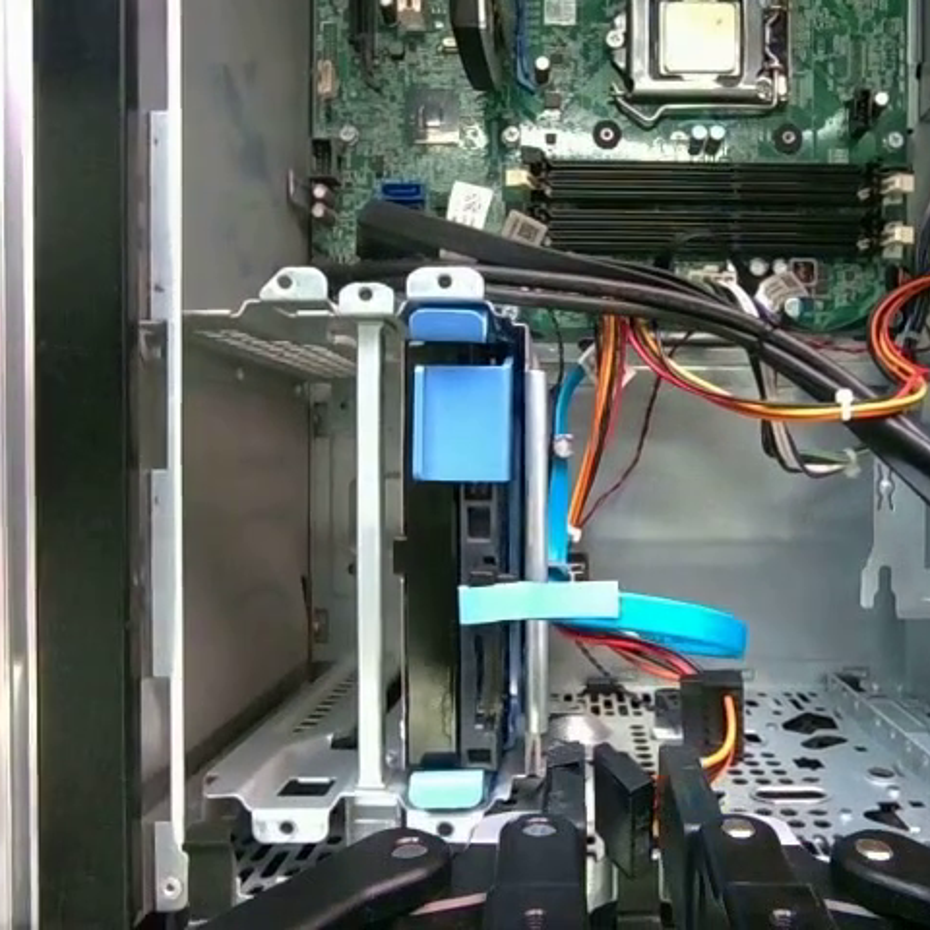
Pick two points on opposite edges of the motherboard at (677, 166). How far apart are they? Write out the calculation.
Physical size ≈ 24.1 cm
Edge pixels: (314, 166), (907, 166)
Apparent size = 907 - 314 = 593 px
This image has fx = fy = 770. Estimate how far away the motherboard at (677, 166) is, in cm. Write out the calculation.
Depth = focal length × physical size / apparent size = 770 × 24.1 / 593 = 31.3 cm
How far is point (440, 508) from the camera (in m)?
0.18
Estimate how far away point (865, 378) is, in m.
0.32
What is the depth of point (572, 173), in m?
0.30
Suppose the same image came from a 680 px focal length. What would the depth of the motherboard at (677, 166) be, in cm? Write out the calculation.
Depth = focal length × physical size / apparent size = 680 × 24.1 / 593 = 27.6 cm
